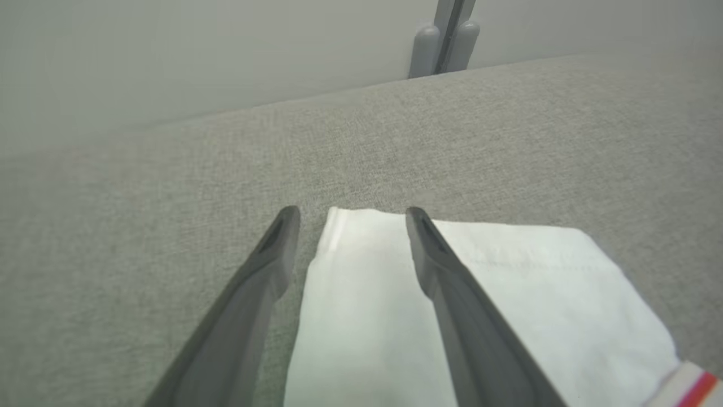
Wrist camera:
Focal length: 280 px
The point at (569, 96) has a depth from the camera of 181 mm.
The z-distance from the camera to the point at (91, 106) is 369 mm.
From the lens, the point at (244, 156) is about 163 mm away.
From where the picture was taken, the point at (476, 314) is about 64 mm away.
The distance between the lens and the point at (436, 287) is 75 mm.
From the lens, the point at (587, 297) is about 109 mm away.
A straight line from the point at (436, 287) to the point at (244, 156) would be 133 mm long.
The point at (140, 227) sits 138 mm from the camera.
